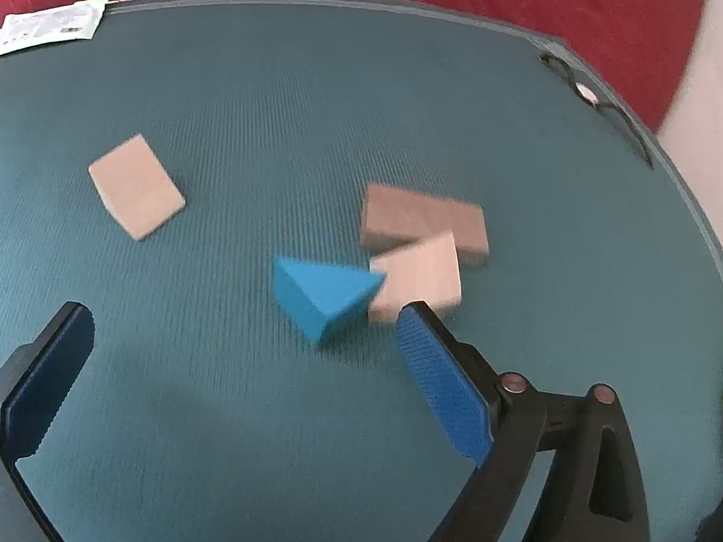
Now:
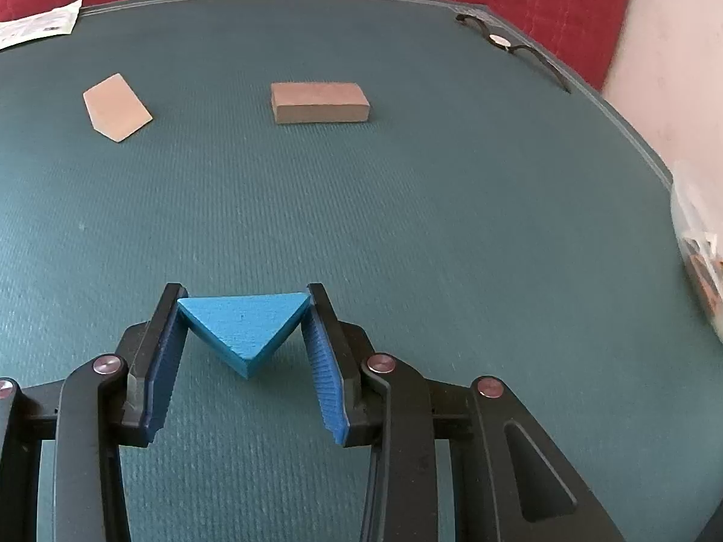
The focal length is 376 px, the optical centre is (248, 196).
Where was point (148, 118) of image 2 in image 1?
[179, 203]
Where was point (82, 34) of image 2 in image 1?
[105, 40]
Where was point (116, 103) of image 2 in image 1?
[136, 181]
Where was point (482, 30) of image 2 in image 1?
[568, 76]
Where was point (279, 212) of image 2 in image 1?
[353, 384]
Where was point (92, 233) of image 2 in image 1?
[105, 387]
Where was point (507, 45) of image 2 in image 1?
[594, 101]
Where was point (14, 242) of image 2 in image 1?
hidden
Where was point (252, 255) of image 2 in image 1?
[314, 448]
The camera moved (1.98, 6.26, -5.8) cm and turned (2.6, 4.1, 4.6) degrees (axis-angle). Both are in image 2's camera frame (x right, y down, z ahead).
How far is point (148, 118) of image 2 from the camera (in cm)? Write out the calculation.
In image 1: (179, 203)
Lens distortion: small
Corrected for the turn = (179, 203) rotated by (-2.6, -4.1, -4.6) degrees = (152, 227)
Parallax in y = 227 − 118 = 109 px
Pixels from centre = 227 − 196 = 31 px
Depth = (focal length × move down − pixels from centre × move ahead) / parallax = (376 × 6.26 − 31 × (-5.8)) / 109 = (2353.76 − (-179.8)) / 109 = 2533.56 / 109 = 23.2 cm
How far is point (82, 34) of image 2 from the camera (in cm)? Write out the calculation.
In image 1: (105, 40)
Lens distortion: too large to triangulate
Depth by eye ≈ 35.6 cm
